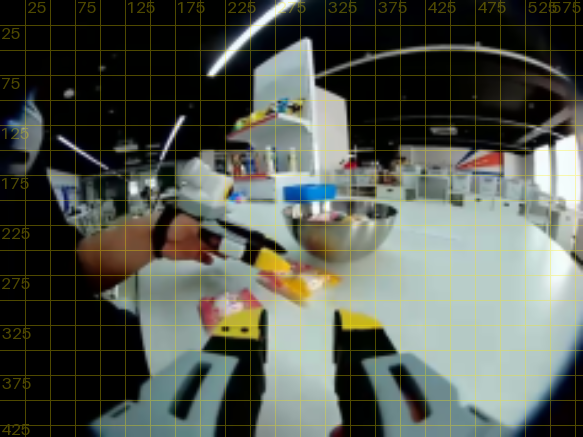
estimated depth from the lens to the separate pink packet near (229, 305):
19.0 centimetres.
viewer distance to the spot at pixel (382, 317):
18.0 centimetres.
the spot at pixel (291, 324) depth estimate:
18.4 centimetres.
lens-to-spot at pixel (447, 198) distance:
172.5 centimetres.
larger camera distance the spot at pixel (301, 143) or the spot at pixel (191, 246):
The spot at pixel (301, 143).
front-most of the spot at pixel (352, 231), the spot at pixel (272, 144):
The spot at pixel (352, 231).
